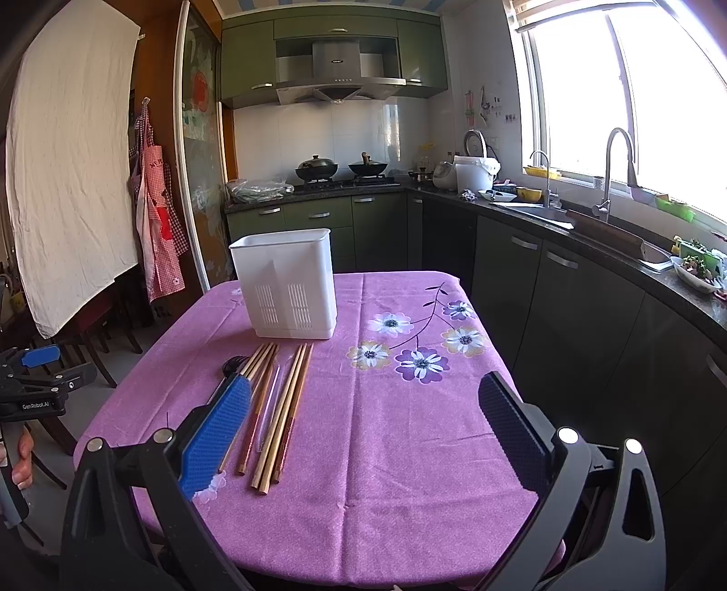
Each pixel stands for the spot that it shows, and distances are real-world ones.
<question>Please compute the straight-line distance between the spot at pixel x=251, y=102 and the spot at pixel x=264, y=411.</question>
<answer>2.35 m</answer>
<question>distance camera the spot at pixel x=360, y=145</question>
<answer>2.16 m</answer>
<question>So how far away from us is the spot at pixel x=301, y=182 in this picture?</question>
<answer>2.13 m</answer>
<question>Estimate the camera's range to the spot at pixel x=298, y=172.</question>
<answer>1.91 m</answer>
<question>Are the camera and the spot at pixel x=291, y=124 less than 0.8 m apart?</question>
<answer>Nope</answer>
